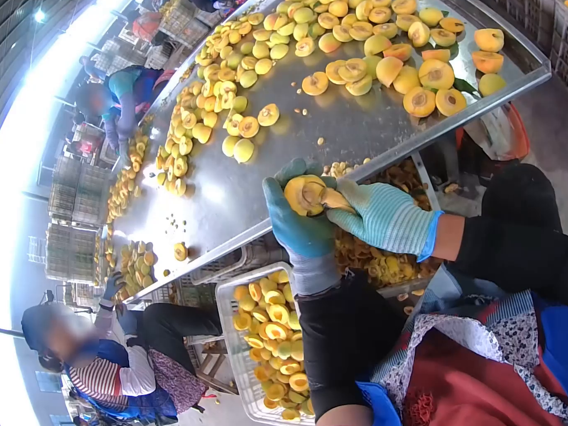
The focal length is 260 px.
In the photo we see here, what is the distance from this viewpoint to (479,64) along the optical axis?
0.949 feet

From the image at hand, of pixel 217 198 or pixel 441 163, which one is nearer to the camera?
pixel 441 163

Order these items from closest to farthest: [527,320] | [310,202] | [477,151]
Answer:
[527,320], [310,202], [477,151]

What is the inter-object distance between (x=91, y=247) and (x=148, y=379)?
1.979 metres

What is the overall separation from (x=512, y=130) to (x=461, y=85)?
256 mm

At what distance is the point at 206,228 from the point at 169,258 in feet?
0.781

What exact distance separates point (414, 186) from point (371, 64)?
0.346 meters

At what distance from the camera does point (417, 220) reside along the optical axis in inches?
10.72

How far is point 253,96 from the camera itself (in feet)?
2.411

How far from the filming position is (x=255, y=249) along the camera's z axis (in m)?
0.834

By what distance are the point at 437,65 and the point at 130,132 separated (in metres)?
1.587

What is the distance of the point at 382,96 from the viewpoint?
1.472 ft

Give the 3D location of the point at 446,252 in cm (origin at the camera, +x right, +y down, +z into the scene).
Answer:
(18.3, 4.8, 24.8)

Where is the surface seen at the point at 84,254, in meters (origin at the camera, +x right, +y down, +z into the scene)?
(-1.986, 0.435, 1.935)

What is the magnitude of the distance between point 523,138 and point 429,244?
1.533 ft

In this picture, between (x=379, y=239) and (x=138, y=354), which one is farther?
(x=138, y=354)

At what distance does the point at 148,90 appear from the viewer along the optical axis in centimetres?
141.8

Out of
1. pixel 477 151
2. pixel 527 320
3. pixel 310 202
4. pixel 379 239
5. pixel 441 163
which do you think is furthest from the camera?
pixel 441 163

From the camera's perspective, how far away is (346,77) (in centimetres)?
44.4

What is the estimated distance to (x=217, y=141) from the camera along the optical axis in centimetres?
78.7

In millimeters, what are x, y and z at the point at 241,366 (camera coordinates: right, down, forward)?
(-164, 542, 779)

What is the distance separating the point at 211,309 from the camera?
1191 mm
